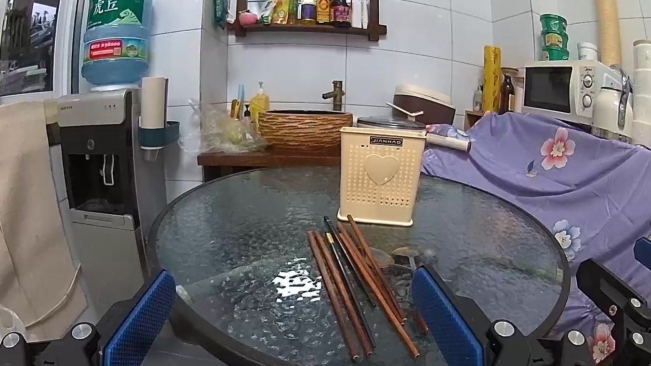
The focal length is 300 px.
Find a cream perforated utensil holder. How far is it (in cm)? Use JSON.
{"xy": [379, 174], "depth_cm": 46.6}
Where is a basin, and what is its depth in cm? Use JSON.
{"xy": [300, 128], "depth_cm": 103.9}
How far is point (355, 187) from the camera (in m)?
0.484
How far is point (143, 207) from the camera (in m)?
0.940
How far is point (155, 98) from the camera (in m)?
0.831
